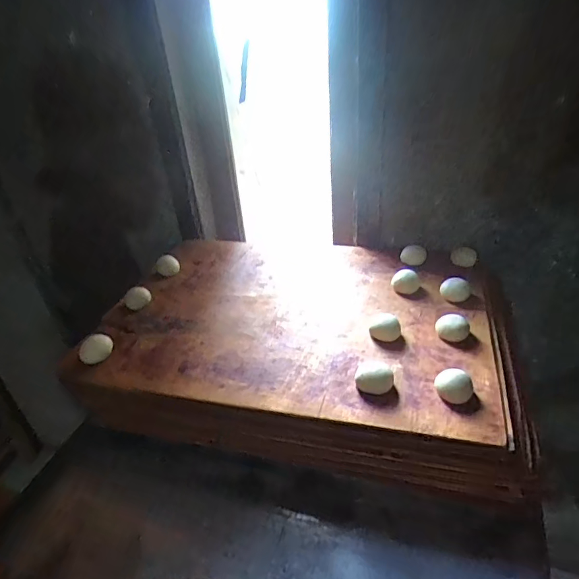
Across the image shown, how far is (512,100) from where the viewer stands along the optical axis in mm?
646

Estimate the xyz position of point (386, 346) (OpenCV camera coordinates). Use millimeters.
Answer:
(139, 81, 620)

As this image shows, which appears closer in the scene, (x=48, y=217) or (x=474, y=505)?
(x=474, y=505)

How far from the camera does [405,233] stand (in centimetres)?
98.5

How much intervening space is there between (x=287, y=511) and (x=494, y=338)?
374mm

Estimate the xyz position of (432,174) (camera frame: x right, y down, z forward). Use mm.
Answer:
(264, -213, 803)

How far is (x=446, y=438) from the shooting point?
1.584 feet

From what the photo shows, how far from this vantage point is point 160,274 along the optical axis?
2.725ft

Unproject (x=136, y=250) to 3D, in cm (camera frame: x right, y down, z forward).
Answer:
(-39.0, -9.8, 110.3)

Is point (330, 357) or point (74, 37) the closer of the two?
point (330, 357)

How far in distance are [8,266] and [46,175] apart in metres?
0.365

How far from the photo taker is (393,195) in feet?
2.823

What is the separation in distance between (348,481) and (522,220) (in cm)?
57.7

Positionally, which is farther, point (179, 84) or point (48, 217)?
point (48, 217)

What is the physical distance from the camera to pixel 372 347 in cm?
62.0

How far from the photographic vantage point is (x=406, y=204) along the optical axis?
89.2 cm

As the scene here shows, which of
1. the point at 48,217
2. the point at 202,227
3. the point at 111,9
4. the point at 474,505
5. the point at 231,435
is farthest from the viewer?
the point at 48,217

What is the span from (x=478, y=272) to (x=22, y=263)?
123.1cm

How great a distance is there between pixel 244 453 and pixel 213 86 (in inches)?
28.64

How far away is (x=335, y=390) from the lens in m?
0.553

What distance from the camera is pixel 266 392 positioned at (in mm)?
558

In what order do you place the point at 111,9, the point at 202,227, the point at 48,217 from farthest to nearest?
the point at 48,217 → the point at 202,227 → the point at 111,9

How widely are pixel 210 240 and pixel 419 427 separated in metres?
0.658
